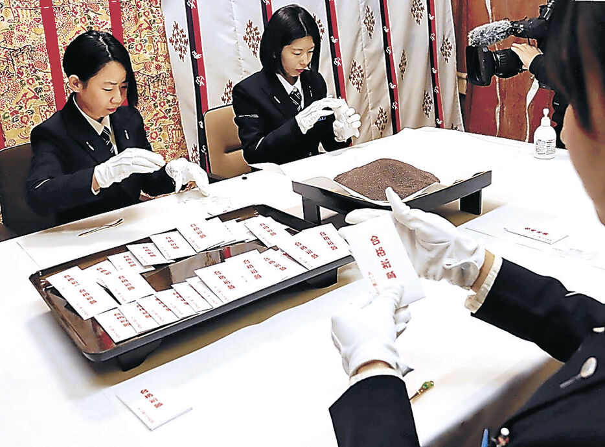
The distance between the camera and point (585, 267) comes out to one hundred sixty-five centimetres.
The image puts point (56, 144) at a depth of two hundred nineteen centimetres.
The distance between the camera and the black lacquer tray at (164, 280) comes out to one hundred sixty-three centimetres.
The folded white paper at (383, 256) is at a depth of one hundred thirty-nine centimetres.
In this photo, of the hand sanitizer bottle and point (284, 276), the more distant one is the hand sanitizer bottle.
The estimated distance from the black lacquer tray at (164, 280) to the white envelope on table at (82, 292) is fifteen centimetres.
The scene depth at the white envelope on table at (82, 292) is one hundred fifty-seven centimetres.
The estimated distance from the white cotton glove at (431, 243) to the folded white paper at (383, 256) is eleven centimetres.
